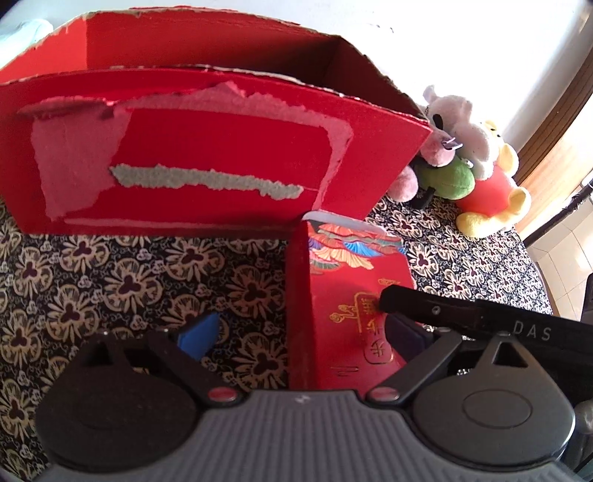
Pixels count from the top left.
How far back from the lens is the spot at pixel 298,383? [cm] Round it. Reply in plain English.
15cm, roughly.
Tell me if the big torn red box seen at 185,148 is farther away than the spot at pixel 463,58. Return a boolean.
False
what depth is the spot at pixel 235,180 at
[cm] Round it. Reply in plain English.
Estimated at 16cm.
Which object, the spot at pixel 314,59 or the spot at pixel 522,121, has more distance to the camera? Reply in plain English.
Looks like the spot at pixel 522,121.
How far is the spot at pixel 534,324 from me, looking through this camera? [cm] Round it. Reply in plain English.
It's about 9cm away.
How much distance lies between the spot at pixel 534,324 and the big torn red box seen at 185,148, point to point? [cm] Round it. Reply in plain English.
I'd say 20cm.
Tell me the distance from the viewpoint to the spot at pixel 82,204. [cm] Round it. Reply in plain English.
14cm.
